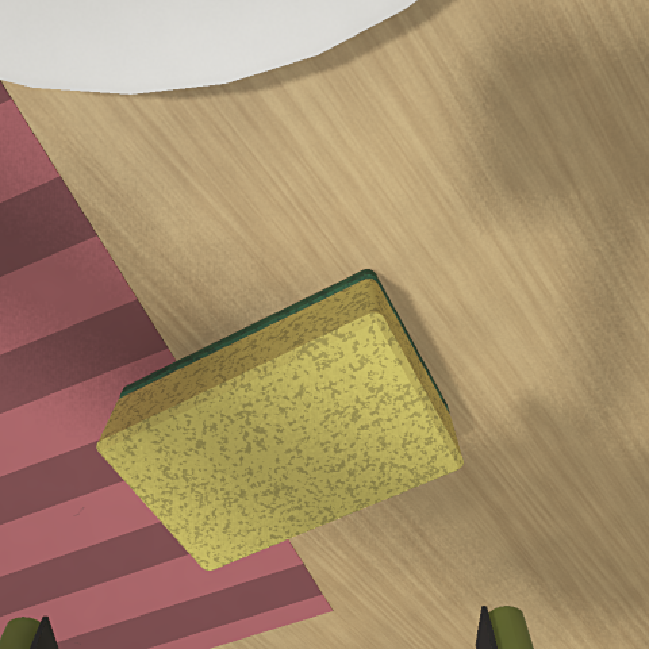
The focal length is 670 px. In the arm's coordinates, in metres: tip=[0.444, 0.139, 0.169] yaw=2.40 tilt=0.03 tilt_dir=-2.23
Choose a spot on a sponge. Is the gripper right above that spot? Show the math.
Sponge: at (284, 425)
Spot straight below the gripper: (287, 387)
Error right in the image: about -0.001 m
Error up in the image: about -0.013 m
Image right, in the arm's axes = (cos(yaw), sin(yaw)) = (cos(2.40), sin(2.40)) = (-0.737, 0.675)
Image up, in the arm's axes = (-sin(yaw), cos(yaw)) = (-0.675, -0.737)
Move = error right * image right + error up * image up = -0.001 * (-0.737, 0.675) + (-0.013) * (-0.675, -0.737) = (0.010, 0.009) m
New position = tip + move = (0.444, 0.139) + (0.010, 0.009) = (0.454, 0.148) m
Distance to move = sqrt(0.010^2 + 0.009^2) = 0.013 m
Lined up (within 0.02 m)? 0.013 < 0.02, so yes
